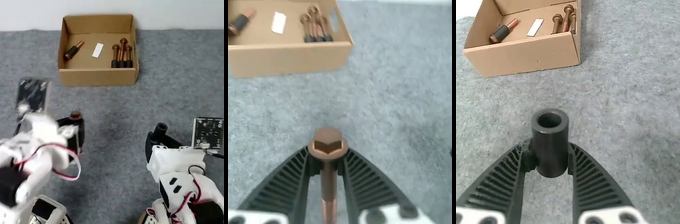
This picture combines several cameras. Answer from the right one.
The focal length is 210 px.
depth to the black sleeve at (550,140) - 0.112 meters
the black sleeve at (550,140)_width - 0.022 meters
